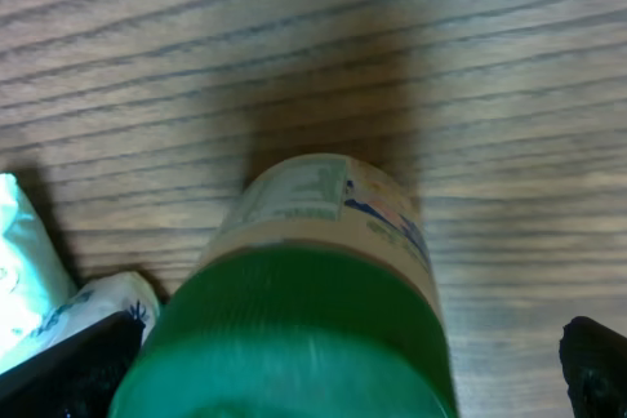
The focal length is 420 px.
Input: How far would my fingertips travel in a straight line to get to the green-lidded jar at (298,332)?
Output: 3.2 centimeters.
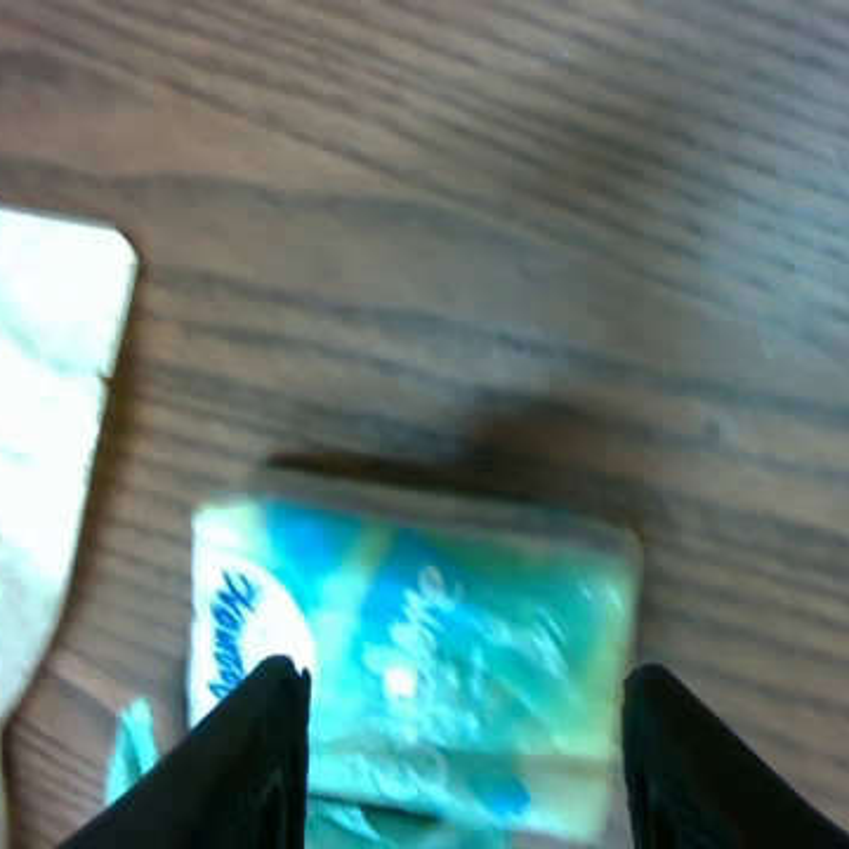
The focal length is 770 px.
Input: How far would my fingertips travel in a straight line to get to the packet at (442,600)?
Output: 1.7 centimeters.
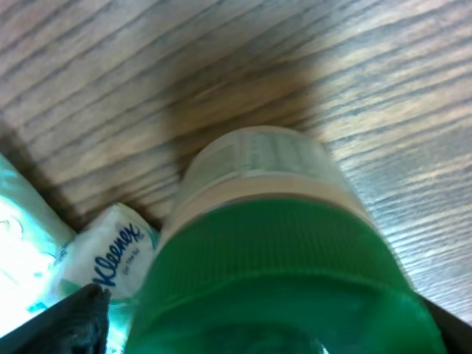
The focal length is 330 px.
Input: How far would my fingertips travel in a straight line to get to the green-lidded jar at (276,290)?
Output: 4.3 centimeters.
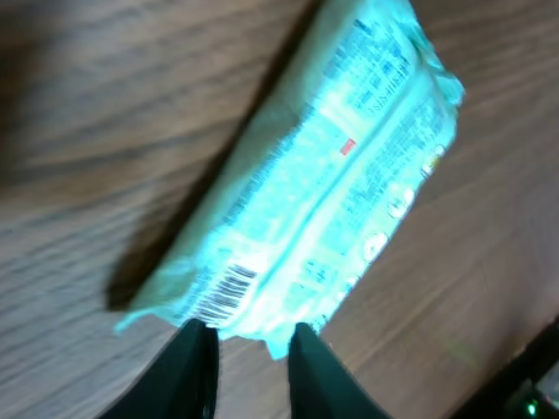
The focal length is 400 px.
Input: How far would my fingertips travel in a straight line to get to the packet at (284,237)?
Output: 3.8 centimeters.
